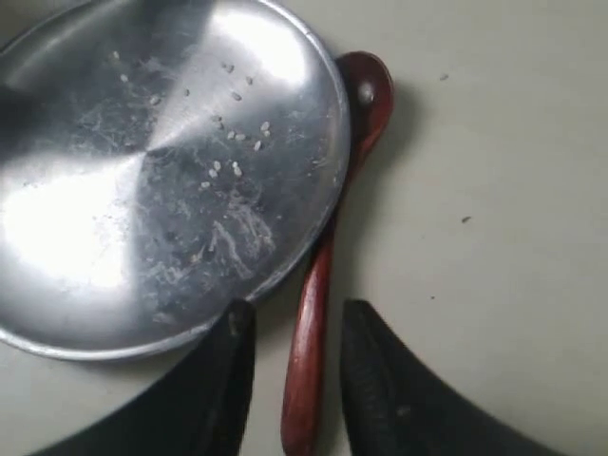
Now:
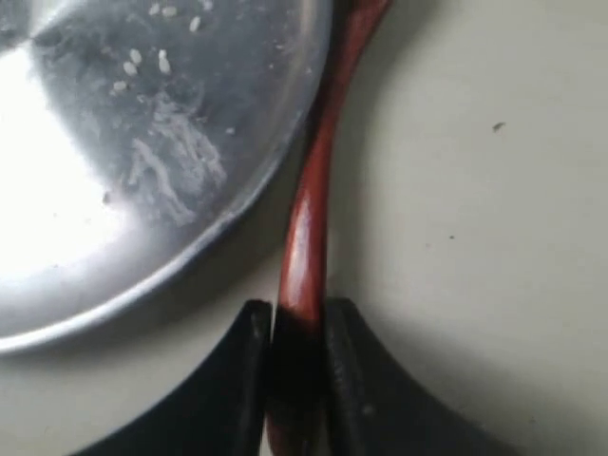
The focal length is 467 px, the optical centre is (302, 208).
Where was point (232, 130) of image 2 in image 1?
[280, 217]
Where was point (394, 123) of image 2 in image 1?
[394, 216]
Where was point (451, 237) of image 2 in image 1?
[434, 296]
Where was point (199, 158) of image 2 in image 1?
[258, 234]
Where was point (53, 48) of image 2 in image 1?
[161, 159]
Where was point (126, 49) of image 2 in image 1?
[211, 161]
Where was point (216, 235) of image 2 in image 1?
[269, 287]
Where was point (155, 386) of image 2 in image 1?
hidden
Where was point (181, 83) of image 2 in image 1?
[248, 183]
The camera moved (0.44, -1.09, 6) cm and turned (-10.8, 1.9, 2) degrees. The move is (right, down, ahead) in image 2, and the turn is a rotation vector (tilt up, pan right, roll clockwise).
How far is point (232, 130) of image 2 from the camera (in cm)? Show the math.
Same point in image 1: (280, 217)
Lens distortion: small
With the camera's turn undone = (280, 217) rotated by (10.8, -1.9, -2) degrees = (263, 129)
Shift in x = 263 - 232 = 31 px
Pixels from centre = 263 - 302 = -39 px
Depth = (focal length * move right - pixels from centre * move ahead) / shift = (467 * 0.44 - (-39) * 6) / 31 = (205.48 - (-234)) / 31 = 439.48 / 31 = 14.2 cm
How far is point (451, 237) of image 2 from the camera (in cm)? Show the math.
Same point in image 1: (434, 296)
Lens distortion: small
With the camera's turn undone = (434, 296) rotated by (10.8, -1.9, -2) degrees = (417, 202)
Shift in y = 202 - 237 = -35 px
Pixels from centre = 202 - 208 = -6 px
Depth = (focal length * move down - pixels from centre * move ahead) / shift = (467 * (-1.09) - (-6) * 6) / (-35) = (-509.03 - (-36)) / (-35) = -473.03 / (-35) = 13.5 cm
